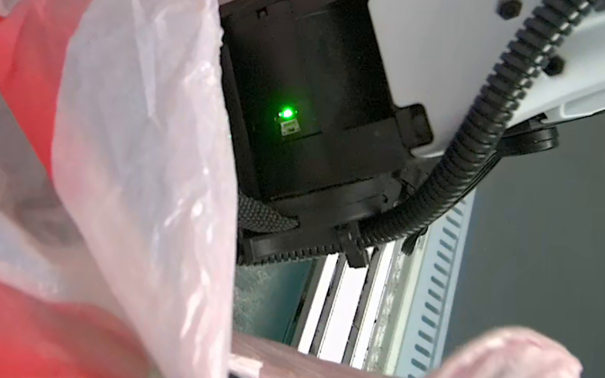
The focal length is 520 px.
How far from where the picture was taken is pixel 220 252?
0.309 feet

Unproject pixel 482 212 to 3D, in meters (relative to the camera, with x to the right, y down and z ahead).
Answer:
(0.161, 0.016, 0.524)

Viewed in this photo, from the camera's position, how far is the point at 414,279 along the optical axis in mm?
469

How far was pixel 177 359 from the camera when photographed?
0.08 metres

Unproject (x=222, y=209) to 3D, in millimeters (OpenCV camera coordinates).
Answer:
(-16, 3, 97)

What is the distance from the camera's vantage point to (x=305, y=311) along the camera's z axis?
414 mm

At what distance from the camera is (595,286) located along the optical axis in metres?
0.60

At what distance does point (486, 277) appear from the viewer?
517 millimetres

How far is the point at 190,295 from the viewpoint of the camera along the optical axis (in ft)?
0.29

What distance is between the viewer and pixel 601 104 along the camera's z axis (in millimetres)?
163

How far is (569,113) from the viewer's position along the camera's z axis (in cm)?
16.3
